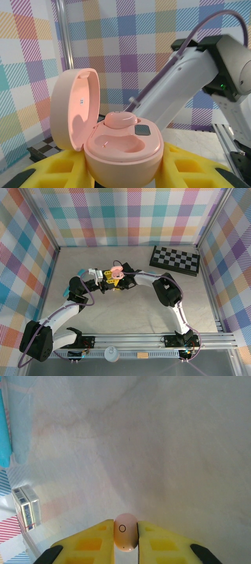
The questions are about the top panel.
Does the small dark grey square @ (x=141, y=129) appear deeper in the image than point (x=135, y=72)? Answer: No.
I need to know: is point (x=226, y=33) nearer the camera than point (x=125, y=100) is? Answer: Yes.
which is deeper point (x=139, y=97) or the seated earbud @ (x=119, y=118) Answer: Point (x=139, y=97).
